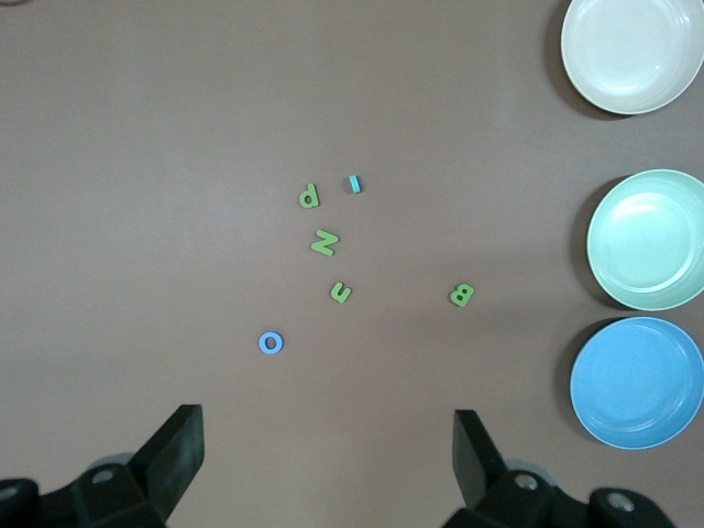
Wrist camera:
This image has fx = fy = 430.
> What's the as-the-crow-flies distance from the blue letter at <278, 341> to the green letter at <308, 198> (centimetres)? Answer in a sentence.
The Euclidean distance from the blue letter at <278, 341> to the green letter at <308, 198> measures 21.1cm.
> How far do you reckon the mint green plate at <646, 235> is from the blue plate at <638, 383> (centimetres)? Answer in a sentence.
The estimated distance from the blue plate at <638, 383> to the mint green plate at <646, 235> is 21.7cm.
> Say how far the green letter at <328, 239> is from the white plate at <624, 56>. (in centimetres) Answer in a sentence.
The straight-line distance between the green letter at <328, 239> and the white plate at <624, 56> is 49.0cm.
